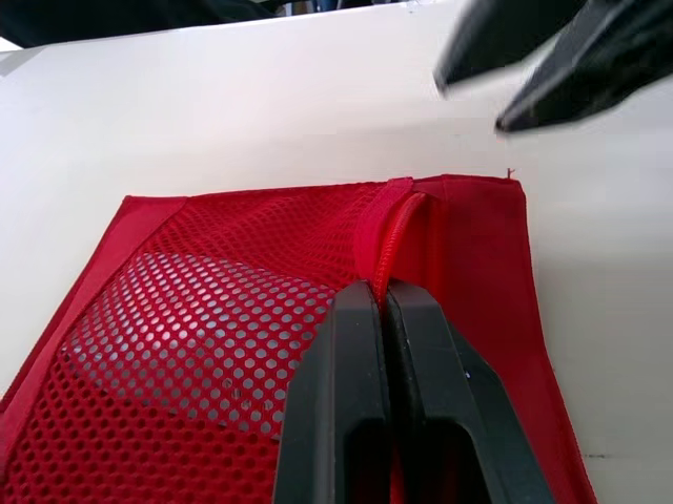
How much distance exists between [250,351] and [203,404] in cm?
1.8

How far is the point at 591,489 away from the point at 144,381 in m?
0.12

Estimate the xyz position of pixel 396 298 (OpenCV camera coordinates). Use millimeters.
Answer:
(11, 8, 77)

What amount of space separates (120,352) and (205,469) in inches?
1.83

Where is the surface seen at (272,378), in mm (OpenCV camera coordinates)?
(-17, 32, 105)

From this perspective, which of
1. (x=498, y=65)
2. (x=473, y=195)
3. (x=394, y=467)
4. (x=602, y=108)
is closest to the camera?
(x=394, y=467)

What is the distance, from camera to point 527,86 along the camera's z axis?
0.320ft

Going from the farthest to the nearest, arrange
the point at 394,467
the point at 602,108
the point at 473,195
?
1. the point at 473,195
2. the point at 602,108
3. the point at 394,467

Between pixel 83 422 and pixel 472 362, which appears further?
pixel 83 422

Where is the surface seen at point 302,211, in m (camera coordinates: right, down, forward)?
(-0.014, -0.016, 0.162)

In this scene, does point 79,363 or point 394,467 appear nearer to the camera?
point 394,467

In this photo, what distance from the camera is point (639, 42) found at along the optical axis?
0.255 feet

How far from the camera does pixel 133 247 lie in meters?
0.17

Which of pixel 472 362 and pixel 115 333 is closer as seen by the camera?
pixel 472 362

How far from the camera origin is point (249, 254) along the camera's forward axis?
146mm

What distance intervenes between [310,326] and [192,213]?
0.10 meters

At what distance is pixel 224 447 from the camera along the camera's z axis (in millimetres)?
101

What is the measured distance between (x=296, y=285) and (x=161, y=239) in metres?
0.07

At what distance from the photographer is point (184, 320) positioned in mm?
123

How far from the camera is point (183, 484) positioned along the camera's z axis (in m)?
0.10

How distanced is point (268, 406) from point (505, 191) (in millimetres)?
118

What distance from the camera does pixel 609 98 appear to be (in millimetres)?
87

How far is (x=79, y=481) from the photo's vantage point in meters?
0.10
